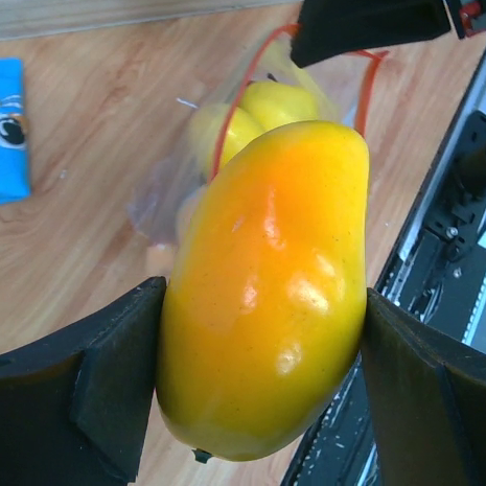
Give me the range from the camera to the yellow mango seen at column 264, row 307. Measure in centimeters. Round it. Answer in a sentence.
The distance from the camera to the yellow mango seen at column 264, row 307 is 11 cm.
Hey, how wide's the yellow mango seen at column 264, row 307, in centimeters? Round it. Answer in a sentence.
The breadth of the yellow mango seen at column 264, row 307 is about 6 cm.
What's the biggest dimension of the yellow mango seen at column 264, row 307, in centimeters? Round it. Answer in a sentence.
Measured end to end, the yellow mango seen at column 264, row 307 is approximately 11 cm.
